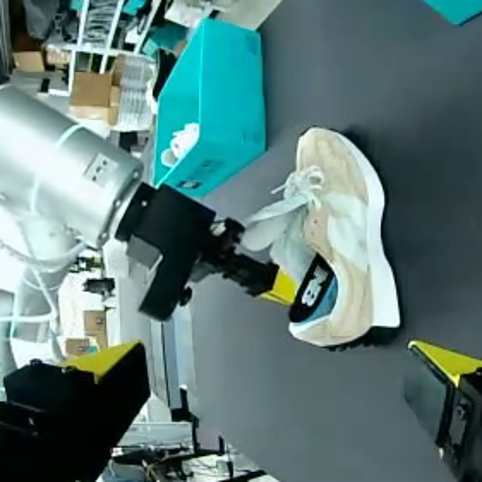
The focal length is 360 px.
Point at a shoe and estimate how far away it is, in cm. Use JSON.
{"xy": [325, 227], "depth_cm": 39.0}
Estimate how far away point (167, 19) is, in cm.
335.6
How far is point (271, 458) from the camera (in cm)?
60.6
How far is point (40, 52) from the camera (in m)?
3.639
